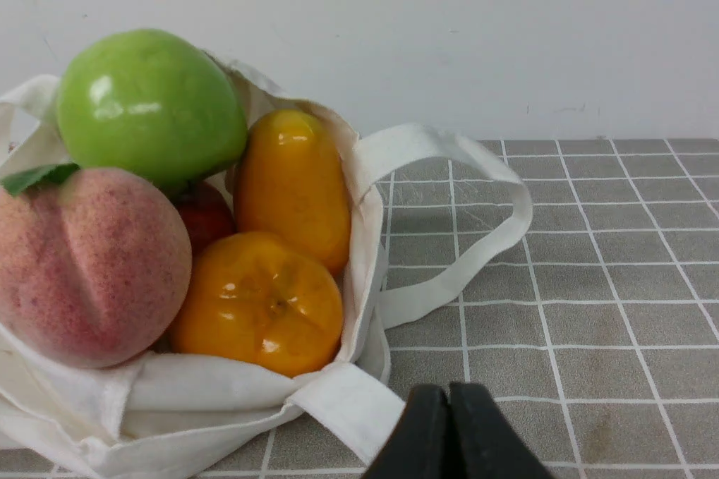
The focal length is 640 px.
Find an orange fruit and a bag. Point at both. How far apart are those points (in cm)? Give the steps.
Orange fruit: at (259, 302), depth ≈ 28.1 cm
Bag: at (173, 416), depth ≈ 26.7 cm
Gap in the image plane ≈ 5.6 cm
Depth gap = 28.1 - 26.7 = 1.4 cm
Total distance = √(gap in the image plane² + depth gap²) = √(5.6² + 1.4²) = 5.8 cm
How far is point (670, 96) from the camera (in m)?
0.582
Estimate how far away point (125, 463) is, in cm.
26.5
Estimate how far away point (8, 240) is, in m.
0.229
